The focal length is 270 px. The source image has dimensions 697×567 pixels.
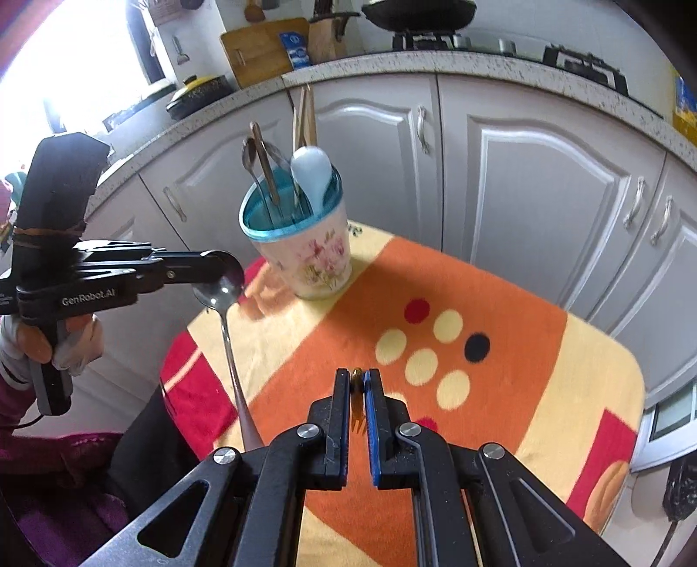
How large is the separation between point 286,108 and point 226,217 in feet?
1.199

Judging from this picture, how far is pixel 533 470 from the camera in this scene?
0.555ft

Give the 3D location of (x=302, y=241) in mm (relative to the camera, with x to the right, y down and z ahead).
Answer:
(-47, -66, 254)

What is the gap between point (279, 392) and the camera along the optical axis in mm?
273

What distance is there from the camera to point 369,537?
0.170 metres

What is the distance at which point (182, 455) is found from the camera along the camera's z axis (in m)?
0.242

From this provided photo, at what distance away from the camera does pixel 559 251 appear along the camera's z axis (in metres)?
0.433

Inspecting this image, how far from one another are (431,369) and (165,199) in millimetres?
661

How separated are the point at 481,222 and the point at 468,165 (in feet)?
0.458

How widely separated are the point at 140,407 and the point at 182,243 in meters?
0.557

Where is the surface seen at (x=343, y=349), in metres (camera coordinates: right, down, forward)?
(-0.008, 0.043, 0.289)

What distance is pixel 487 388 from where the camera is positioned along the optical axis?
22.9 cm

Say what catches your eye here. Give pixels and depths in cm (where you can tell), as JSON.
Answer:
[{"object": "steel spoon", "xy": [224, 305], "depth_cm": 17.1}, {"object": "cutting board", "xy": [257, 52]}]

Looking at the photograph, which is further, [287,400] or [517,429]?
[287,400]

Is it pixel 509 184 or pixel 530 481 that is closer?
pixel 530 481

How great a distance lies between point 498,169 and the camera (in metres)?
0.415

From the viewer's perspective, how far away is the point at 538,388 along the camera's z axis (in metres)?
0.213

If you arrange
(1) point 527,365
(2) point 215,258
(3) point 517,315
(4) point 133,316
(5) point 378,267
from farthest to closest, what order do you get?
(4) point 133,316
(5) point 378,267
(3) point 517,315
(1) point 527,365
(2) point 215,258
